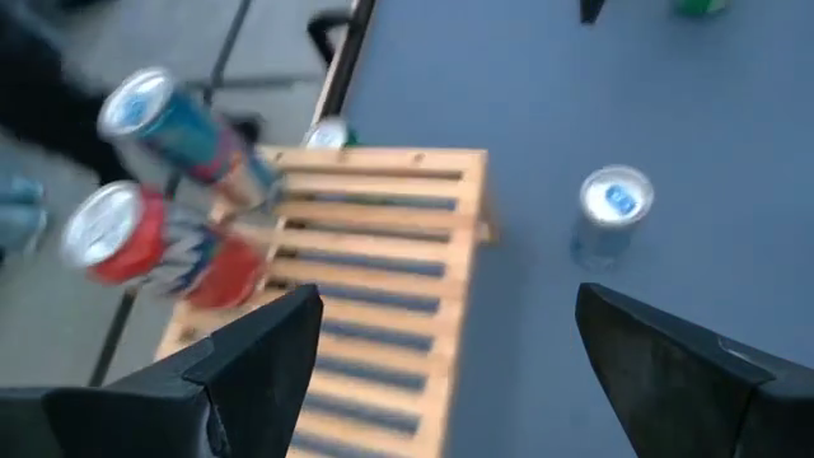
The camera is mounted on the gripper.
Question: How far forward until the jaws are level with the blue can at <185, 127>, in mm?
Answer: 186 mm

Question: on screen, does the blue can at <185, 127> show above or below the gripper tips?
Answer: above

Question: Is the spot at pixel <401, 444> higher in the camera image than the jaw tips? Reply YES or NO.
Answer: NO

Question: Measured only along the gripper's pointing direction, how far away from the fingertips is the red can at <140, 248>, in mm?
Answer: 126 mm

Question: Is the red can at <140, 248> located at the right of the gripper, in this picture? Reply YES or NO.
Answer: NO

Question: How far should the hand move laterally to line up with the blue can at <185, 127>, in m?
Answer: 0.163 m to the left

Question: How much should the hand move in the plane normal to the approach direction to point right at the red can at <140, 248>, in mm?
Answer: 170 mm to the left, then 35 mm down

